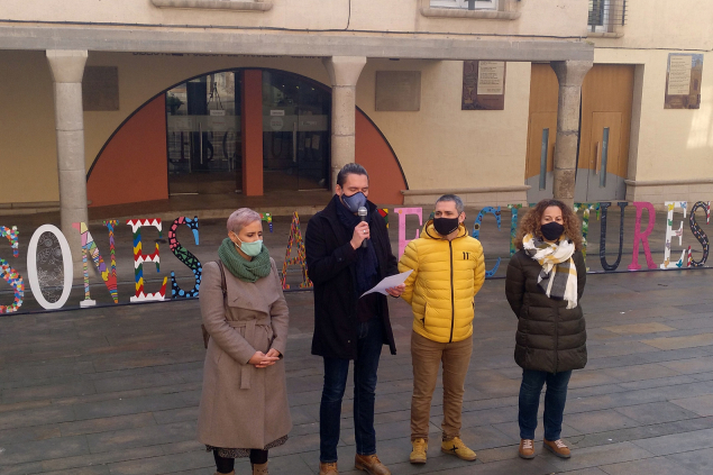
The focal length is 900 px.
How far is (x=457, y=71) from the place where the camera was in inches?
735

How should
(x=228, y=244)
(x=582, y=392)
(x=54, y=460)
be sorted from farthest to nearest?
(x=582, y=392) → (x=54, y=460) → (x=228, y=244)

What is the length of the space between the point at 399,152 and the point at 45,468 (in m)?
13.4

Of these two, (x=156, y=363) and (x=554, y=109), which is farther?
(x=554, y=109)

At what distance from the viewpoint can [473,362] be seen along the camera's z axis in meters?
8.53

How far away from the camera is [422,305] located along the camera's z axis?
5826 millimetres

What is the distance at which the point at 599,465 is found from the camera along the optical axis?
614 centimetres

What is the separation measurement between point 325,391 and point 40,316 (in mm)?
5284

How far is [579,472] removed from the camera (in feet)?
19.8

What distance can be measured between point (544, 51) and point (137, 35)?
621 centimetres

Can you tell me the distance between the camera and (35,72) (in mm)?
16145

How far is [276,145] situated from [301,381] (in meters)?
11.5

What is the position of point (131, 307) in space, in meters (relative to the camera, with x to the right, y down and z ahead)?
(-2.58, 0.80, 10.30)

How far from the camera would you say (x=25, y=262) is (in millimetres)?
12631

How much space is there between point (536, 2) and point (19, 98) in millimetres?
9135

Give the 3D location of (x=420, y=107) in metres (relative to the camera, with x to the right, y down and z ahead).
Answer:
(1.32, -2.68, 18.57)

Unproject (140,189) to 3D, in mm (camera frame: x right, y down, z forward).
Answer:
(-4192, -937, 17516)

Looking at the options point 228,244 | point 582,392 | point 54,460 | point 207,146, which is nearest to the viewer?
point 228,244

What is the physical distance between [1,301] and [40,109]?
22.1 feet

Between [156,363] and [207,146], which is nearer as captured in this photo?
[156,363]

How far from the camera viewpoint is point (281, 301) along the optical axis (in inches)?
208

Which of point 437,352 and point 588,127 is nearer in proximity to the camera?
point 437,352

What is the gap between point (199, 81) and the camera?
17.8 metres
